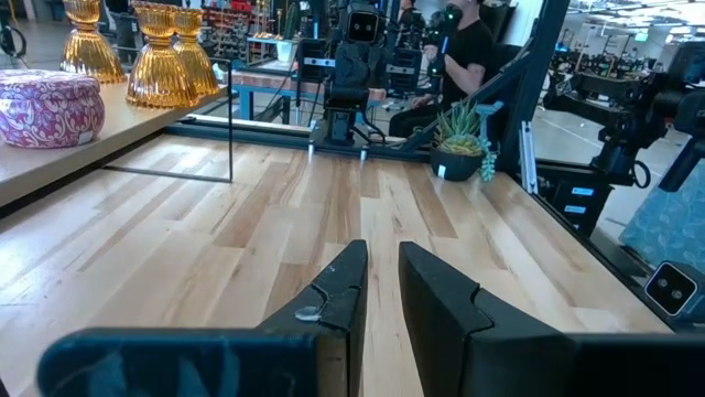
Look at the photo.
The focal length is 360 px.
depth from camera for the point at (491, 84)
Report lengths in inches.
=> Close to 27.1 inches.
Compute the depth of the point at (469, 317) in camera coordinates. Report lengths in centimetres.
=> The point at (469, 317) sits about 6.3 centimetres away.
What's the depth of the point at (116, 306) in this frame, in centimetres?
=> The camera is 30.4 centimetres from the point at (116, 306).
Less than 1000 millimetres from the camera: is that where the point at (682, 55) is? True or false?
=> true
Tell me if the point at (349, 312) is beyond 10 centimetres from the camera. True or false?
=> false
